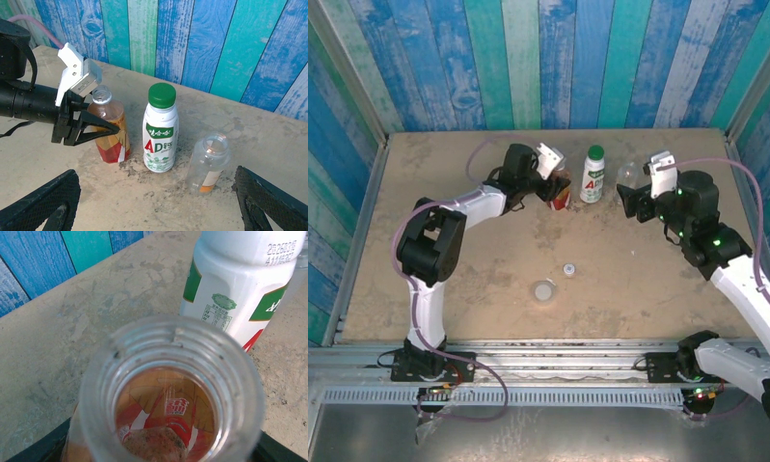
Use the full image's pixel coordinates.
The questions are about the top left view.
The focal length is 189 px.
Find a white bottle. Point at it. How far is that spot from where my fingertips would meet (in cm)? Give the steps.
Where the fingertips would meet: pixel (156, 178), depth ≈ 9.6 cm
White bottle: pixel (160, 134), depth ≈ 30.3 cm
Ahead = object depth − fingertip depth = 30.3 − 9.6 = 20.7 cm
Right of the fingertips ≈ 0.9 cm
Down from the fingertips ≈ 0.0 cm
Distance = √(ahead² + right² + down²) = √(20.7² + 0.9² + 0.0²) = 20.7 cm
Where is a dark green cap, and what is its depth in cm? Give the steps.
Position in the image: (161, 95)
Edge pixels: (148, 95), (175, 95)
Span in the image = 175 − 148 = 27 px
Actual span ≈ 3.9 cm
Distance = focal length × actual span ÷ span in the image = 189 × 3.9 ÷ 27 = 27.3 cm
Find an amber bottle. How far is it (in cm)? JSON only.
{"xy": [109, 113], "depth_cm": 31.8}
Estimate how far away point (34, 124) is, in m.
0.485
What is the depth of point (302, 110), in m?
0.502
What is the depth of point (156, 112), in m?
0.280
